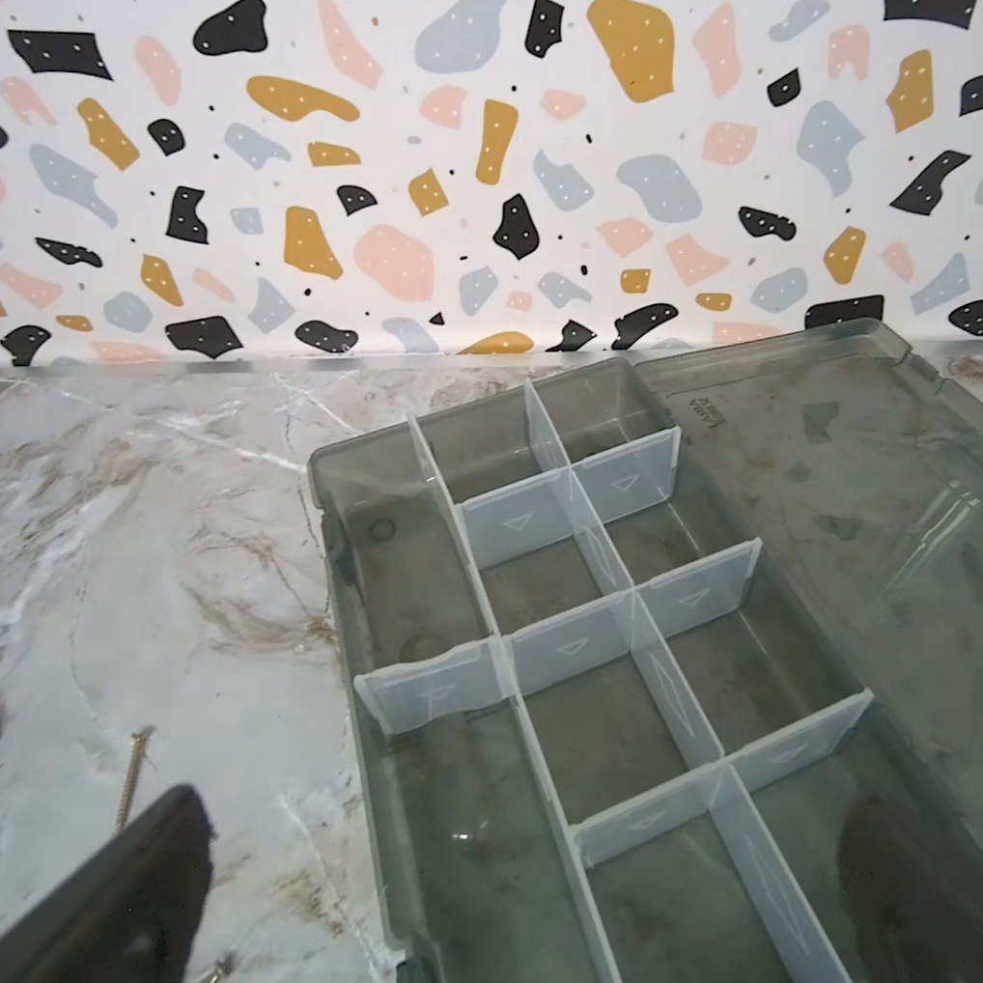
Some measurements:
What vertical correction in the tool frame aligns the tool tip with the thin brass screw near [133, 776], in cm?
17.5 cm down.
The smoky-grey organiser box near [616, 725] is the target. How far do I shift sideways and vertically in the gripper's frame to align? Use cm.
4.3 cm to the right, then 15.5 cm down.
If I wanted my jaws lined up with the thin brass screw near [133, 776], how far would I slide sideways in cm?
18.0 cm to the left.
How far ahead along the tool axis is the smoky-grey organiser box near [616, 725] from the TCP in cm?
Approximately 15.3 cm.
